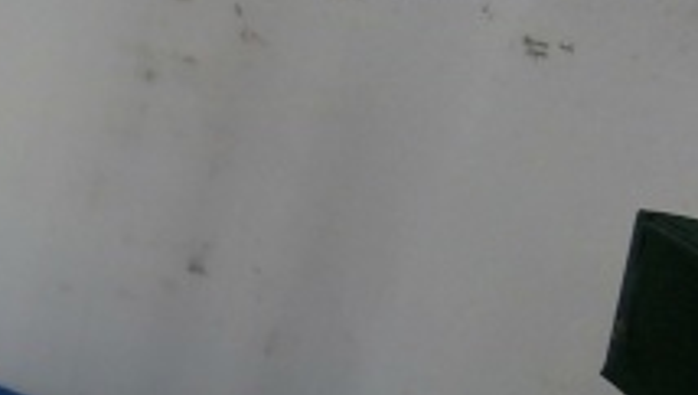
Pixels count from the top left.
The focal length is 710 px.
The actual distance between the white sheet at <347, 148> and pixel <70, 315> is close to 0.132 meters.
The actual distance between pixel <445, 135> and pixel <402, 252> is close to 0.044 meters.
The actual distance between pixel <591, 321> and pixel <24, 226> is close to 0.218 meters.
The actual distance between pixel <291, 132> and pixel <543, 50> is close to 0.088 meters.
From where the picture was taken, the white sheet at <347, 148> is about 0.259 meters away.
From the lens, pixel <70, 315> is about 0.277 meters away.
